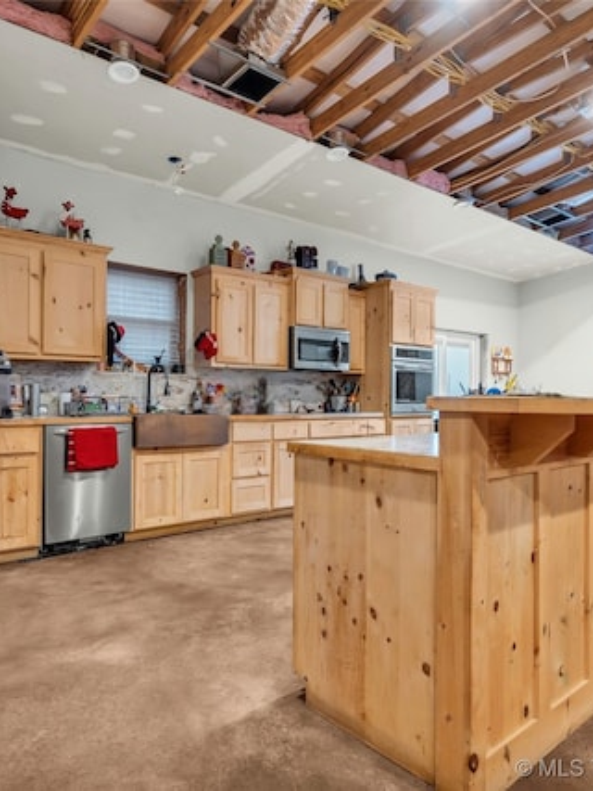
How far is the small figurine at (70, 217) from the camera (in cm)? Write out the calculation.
Edge pixels: (70, 200), (70, 239)
Actual size ≈ 30.3 cm
Size in the image = 239 − 200 = 39 px
Focal length ≈ 530 px
Distance = focal length × actual size / size in the image = 530 × 30.3 / 39 = 411.8 cm
